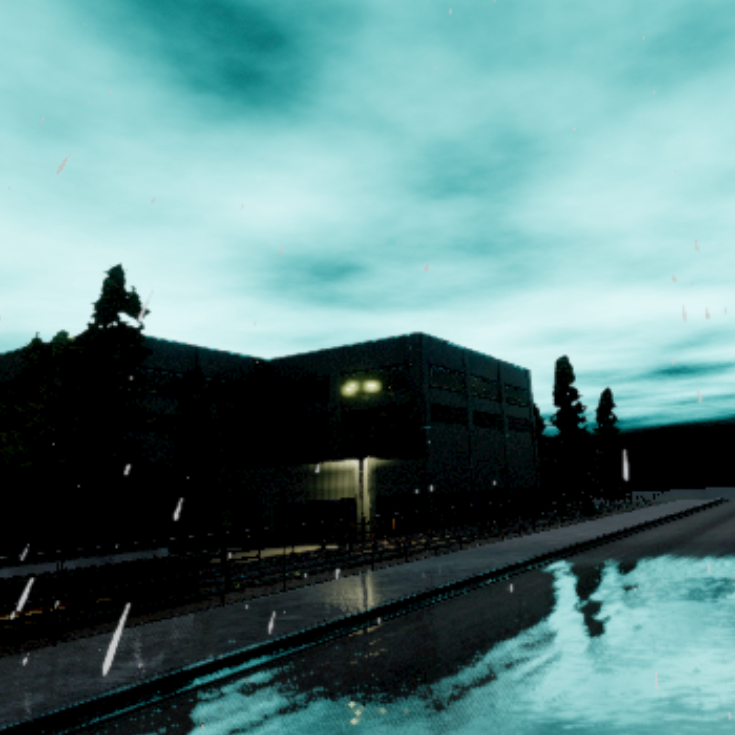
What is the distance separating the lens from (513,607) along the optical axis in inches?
729

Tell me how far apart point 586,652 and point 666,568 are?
40.5ft

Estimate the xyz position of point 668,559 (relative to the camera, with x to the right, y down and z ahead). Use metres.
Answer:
(11.83, 7.35, 25.82)

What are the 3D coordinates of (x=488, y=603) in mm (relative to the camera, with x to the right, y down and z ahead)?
(3559, 6495, 19528)

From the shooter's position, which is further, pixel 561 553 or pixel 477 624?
pixel 561 553

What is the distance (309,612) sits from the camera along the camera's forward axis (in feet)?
62.6

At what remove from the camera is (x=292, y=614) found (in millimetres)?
18965

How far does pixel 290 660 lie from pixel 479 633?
4140mm

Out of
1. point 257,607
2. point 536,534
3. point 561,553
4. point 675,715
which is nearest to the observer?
point 675,715

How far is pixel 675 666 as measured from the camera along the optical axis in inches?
454

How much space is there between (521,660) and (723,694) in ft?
12.8

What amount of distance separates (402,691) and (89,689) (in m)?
5.33

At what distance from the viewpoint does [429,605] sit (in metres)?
20.1

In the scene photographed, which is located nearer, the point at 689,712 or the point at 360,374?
the point at 689,712

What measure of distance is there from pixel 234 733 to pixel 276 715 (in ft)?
2.80

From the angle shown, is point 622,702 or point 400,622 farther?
point 400,622

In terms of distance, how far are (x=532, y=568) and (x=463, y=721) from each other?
682 inches

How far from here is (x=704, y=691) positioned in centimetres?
1009

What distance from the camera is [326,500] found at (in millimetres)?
47719

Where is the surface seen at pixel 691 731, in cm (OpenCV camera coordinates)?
(416, 454, 864)

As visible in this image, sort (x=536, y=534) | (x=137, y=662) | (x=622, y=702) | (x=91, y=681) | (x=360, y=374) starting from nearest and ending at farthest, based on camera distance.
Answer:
(x=622, y=702), (x=91, y=681), (x=137, y=662), (x=536, y=534), (x=360, y=374)

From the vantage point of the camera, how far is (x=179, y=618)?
1997cm

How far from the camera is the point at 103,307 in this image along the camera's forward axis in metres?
34.8
